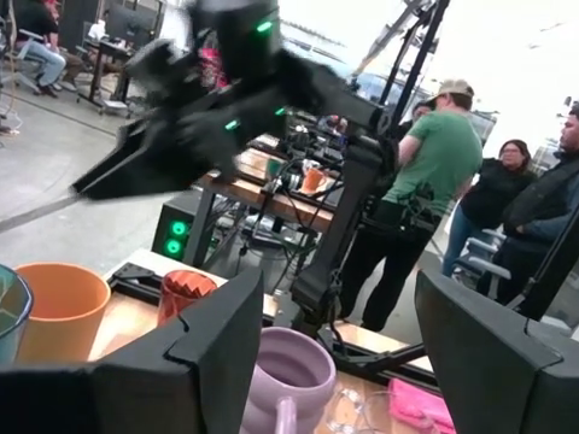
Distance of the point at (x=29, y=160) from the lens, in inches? around 131.7 inches
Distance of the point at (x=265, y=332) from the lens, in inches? around 13.6 inches
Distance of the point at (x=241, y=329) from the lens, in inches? around 3.2 inches
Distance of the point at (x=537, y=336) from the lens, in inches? around 2.5 inches
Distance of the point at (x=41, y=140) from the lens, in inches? around 152.5 inches
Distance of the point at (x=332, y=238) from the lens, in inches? around 26.6 inches
